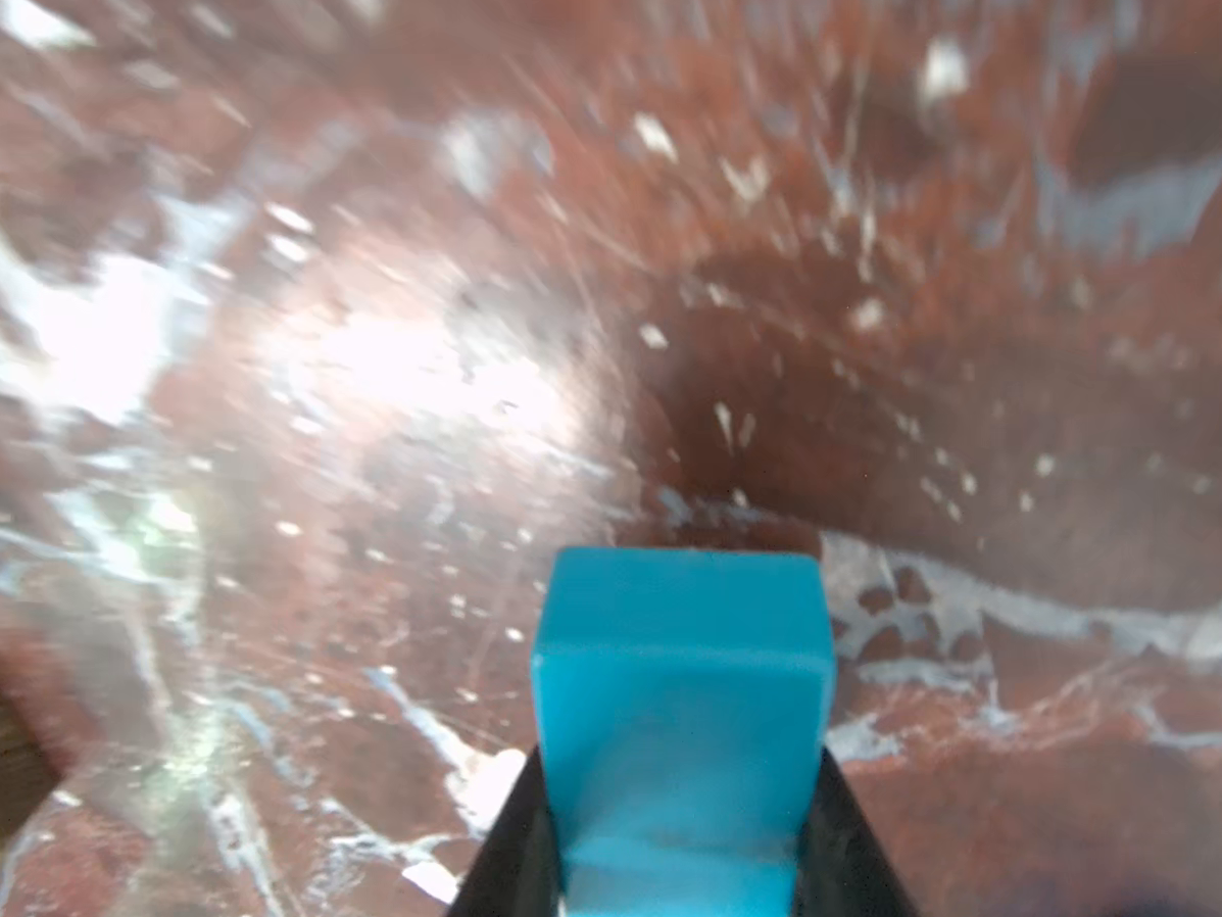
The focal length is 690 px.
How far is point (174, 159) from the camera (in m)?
0.082
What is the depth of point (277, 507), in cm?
10.3
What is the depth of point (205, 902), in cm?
15.3
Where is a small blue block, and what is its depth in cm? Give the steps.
Position in the image: (686, 642)
Edges: (541, 750), (819, 762)
Apparent size = √((819 - 541)² + (762 - 750)²) = 278 px
True size ≈ 3.0 cm
Depth = focal length · true size / apparent size = 690 · 3.0 / 278 = 7.4 cm
